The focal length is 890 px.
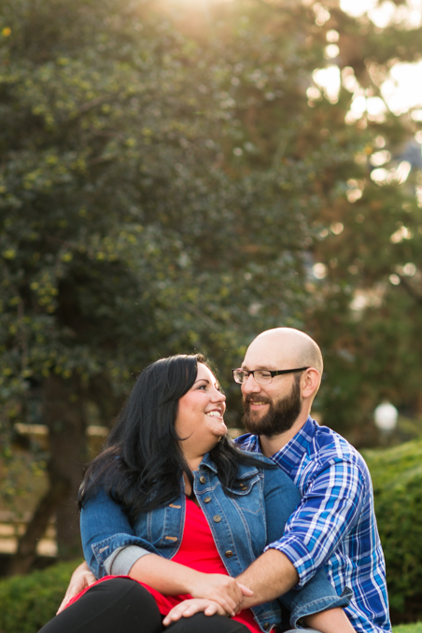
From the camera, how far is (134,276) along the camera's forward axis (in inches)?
290

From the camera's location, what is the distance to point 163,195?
27.1 feet

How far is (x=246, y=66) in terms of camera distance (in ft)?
29.1

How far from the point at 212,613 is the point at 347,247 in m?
8.78

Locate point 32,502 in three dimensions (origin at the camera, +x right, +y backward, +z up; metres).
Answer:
(-2.13, -10.49, -2.22)

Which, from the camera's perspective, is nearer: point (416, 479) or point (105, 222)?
point (416, 479)

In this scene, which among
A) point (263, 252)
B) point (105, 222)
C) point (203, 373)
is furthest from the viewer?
point (263, 252)

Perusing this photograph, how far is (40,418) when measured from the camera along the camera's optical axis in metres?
9.48

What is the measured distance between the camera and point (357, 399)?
1136 centimetres

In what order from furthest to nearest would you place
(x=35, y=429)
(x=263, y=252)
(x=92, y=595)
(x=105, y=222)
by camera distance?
(x=35, y=429)
(x=263, y=252)
(x=105, y=222)
(x=92, y=595)

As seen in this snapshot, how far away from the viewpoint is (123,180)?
7.94 metres

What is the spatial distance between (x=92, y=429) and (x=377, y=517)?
588 cm

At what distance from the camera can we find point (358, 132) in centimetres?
1032

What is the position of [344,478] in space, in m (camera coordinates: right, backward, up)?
(0.50, -3.34, -0.61)

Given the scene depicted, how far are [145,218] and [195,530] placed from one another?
503 cm

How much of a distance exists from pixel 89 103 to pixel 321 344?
4.77 m

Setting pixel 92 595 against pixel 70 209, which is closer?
pixel 92 595

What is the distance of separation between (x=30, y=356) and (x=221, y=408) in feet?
12.1

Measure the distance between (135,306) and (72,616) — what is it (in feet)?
16.1

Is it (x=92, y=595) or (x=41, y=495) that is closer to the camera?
(x=92, y=595)

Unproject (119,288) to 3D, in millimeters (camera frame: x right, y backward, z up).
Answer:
(-828, -8034, 259)

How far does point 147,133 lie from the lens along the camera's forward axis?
7363 mm

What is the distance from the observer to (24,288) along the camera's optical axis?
768cm
